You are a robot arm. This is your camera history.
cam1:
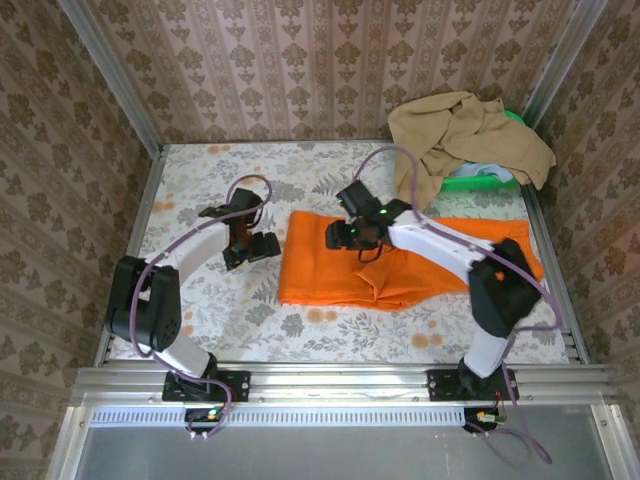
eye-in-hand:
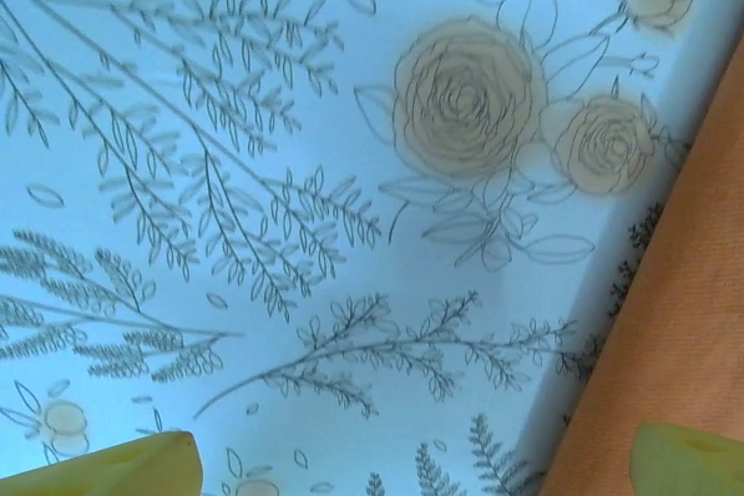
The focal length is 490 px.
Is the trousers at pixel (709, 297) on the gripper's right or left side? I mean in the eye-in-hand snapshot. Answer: The trousers at pixel (709, 297) is positioned to the gripper's right.
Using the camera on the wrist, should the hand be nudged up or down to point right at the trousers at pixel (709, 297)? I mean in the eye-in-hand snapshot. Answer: In the camera picture, the vertical way to aim at the trousers at pixel (709, 297) is up.
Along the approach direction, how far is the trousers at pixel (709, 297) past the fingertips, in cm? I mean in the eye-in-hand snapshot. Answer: In the gripper's forward direction, the gap from the tips to the trousers at pixel (709, 297) measures 3.9 cm.
